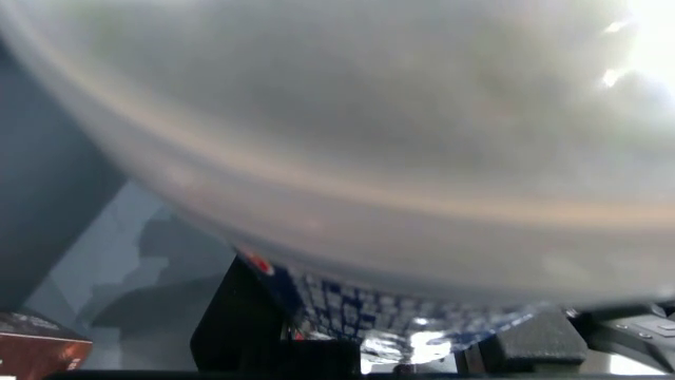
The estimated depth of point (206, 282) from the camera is 8.3 in.
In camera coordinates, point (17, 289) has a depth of 7.4 in.
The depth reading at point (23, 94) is 9.4 in.
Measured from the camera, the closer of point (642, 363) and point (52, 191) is point (52, 191).
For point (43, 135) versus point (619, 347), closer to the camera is point (43, 135).
